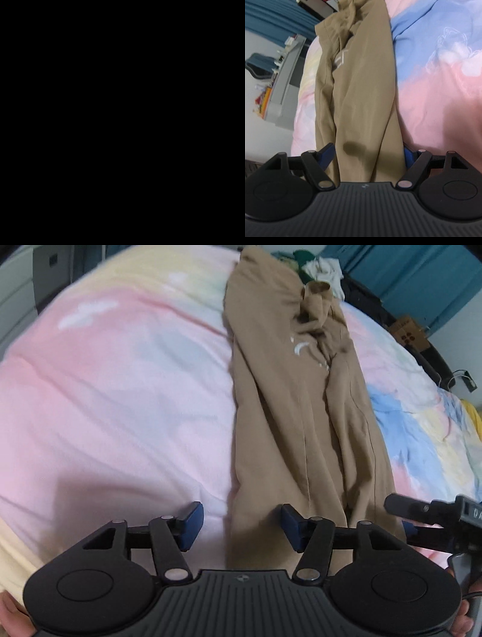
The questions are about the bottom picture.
Question: Find the depth of pixel (406, 351). Measure in centimeters. No need to be exact. Don't use digits.
Answer: sixty-six centimetres

Question: What's the depth to the bed near (120, 390) (centimeters)? No need to be exact. Don't use digits.
Answer: seventeen centimetres

Question: which one is more distant pixel (195, 324) or pixel (222, 479)
Answer: pixel (195, 324)

